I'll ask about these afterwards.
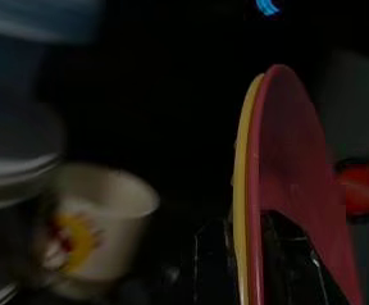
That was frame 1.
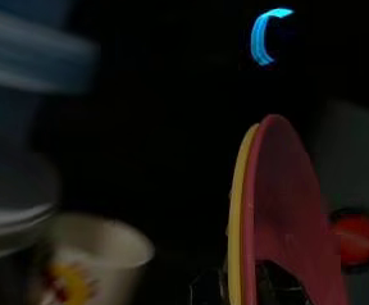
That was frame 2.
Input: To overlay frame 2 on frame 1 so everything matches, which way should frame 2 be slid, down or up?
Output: up
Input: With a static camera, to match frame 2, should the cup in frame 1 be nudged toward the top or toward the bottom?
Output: toward the bottom
